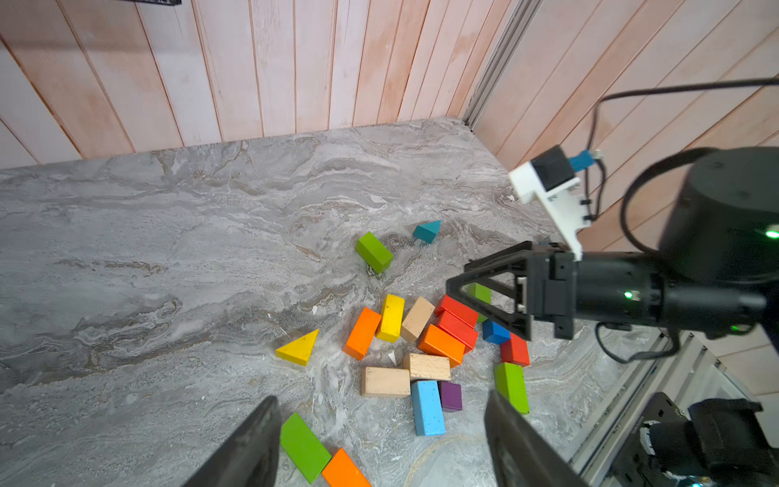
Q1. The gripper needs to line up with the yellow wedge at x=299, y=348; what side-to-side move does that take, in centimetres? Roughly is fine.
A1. 10 cm left.

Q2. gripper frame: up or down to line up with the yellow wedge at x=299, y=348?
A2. Down.

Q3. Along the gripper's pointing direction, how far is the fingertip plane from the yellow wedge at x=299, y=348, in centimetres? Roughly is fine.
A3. About 19 cm.

